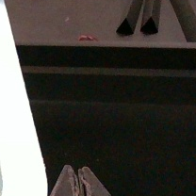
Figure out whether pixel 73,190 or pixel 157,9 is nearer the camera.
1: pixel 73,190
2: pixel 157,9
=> 1
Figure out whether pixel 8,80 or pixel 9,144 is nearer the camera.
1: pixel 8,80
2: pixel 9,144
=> 2
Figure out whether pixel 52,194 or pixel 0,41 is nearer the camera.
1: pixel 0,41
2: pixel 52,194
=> 2
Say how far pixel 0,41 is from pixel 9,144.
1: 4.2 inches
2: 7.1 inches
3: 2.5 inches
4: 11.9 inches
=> 3
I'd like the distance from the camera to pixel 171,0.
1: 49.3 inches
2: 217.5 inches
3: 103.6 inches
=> 1
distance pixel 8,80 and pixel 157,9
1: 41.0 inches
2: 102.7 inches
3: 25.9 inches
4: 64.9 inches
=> 1
